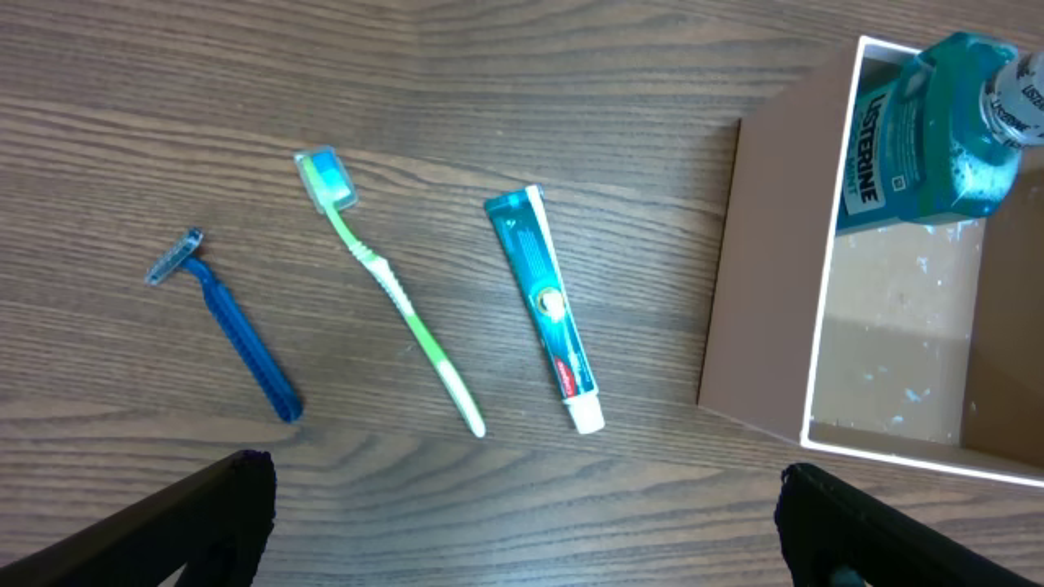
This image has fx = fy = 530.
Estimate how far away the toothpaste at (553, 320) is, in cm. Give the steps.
True span ~ 14.3 cm
Edge pixels: (511, 193), (591, 432)
Span in pixels = sqrt((591 - 511)**2 + (432 - 193)**2) = 252 px
Depth = focal length * true span / span in pixels = 530 * 14.3 / 252 = 30.1 cm
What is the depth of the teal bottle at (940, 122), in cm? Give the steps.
True span ~ 7.5 cm
Edge pixels: (940, 43), (940, 222)
Span in pixels = 222 - 43 = 179 px
Depth = focal length * true span / span in pixels = 530 * 7.5 / 179 = 22.2 cm
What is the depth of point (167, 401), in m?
0.289
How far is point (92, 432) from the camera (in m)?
0.284
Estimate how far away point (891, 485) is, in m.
0.338
